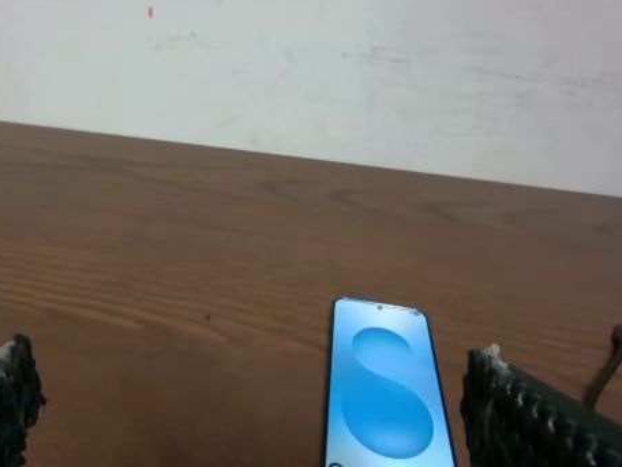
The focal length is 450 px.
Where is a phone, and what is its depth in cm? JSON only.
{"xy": [388, 430], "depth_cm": 26.1}
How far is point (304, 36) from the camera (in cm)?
53.4
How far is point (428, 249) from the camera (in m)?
0.445
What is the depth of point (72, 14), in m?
0.550
